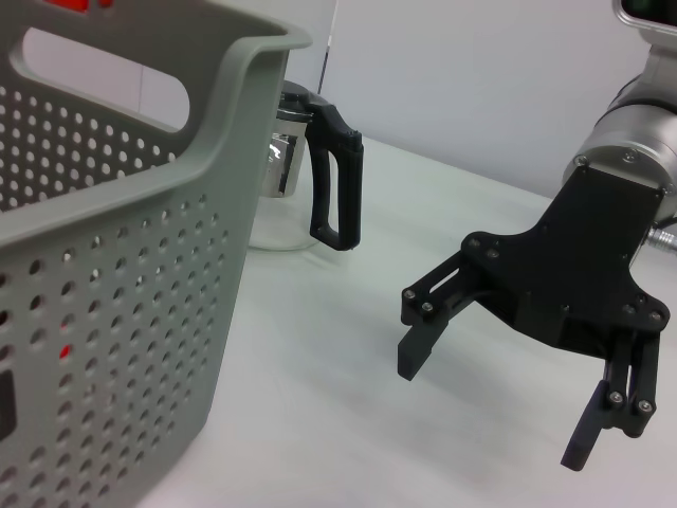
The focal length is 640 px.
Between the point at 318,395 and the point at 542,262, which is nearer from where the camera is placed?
the point at 542,262

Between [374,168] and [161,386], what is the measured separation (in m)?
0.551

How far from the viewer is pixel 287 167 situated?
49.9 cm

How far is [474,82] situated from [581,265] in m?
0.562

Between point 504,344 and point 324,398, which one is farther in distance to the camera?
point 504,344

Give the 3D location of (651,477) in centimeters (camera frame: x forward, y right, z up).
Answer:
(36.5, 17.9, -12.4)

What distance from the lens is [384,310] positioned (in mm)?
465

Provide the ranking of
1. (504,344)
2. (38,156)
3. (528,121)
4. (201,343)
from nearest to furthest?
(201,343) < (38,156) < (504,344) < (528,121)

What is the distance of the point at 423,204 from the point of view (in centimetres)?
68.4

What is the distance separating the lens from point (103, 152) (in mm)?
330

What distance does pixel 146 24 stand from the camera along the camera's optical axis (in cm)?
29.8

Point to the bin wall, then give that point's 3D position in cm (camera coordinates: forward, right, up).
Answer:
(107,266), at (18.5, -6.4, -0.2)

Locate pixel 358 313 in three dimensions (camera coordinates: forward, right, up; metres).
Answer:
(0.452, 0.018, -0.040)

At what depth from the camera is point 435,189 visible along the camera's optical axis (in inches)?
29.01

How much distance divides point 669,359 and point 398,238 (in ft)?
0.776

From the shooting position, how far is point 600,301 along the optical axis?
0.286 metres

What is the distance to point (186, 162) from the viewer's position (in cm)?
19.9
